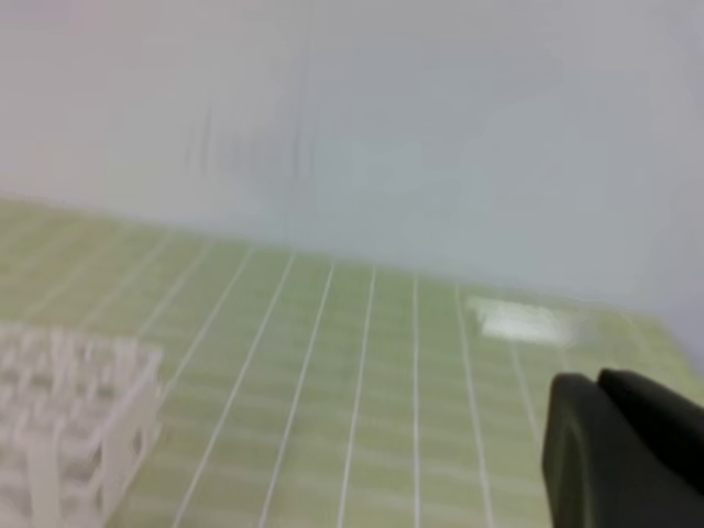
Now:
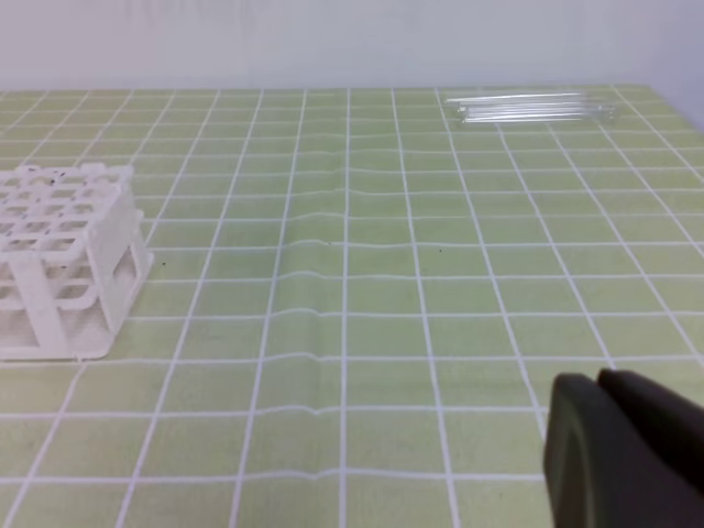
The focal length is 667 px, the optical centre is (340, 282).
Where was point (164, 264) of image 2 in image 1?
[169, 436]
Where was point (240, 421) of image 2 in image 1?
out of view
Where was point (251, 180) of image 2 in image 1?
[268, 355]
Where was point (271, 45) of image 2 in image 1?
[310, 216]
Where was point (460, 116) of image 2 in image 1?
[477, 324]
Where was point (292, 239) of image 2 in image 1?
[298, 432]
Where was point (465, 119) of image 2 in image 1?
[482, 329]
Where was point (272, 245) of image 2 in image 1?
[277, 436]
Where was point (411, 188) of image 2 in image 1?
[421, 395]
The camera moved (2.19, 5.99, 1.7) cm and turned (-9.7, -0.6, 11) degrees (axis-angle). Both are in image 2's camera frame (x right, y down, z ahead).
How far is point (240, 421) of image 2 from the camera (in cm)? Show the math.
In image 1: out of view, so can't triangulate
Estimated depth ≈ 32.3 cm
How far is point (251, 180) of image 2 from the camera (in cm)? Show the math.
In image 1: (268, 355)
Lens distortion: small
Corrected for the turn = (268, 355) rotated by (9.7, 0.6, -11) degrees = (280, 254)
Disparity in y = 254 − 180 = 74 px
Pixels from centre = 254 − 282 = -28 px
Depth = (focal length × move down − pixels from centre × move ahead) / disparity = (667 × 5.99 − (-28) × 1.7) / 74 = (3995.33 − (-47.6)) / 74 = 4042.93 / 74 = 54.6 cm
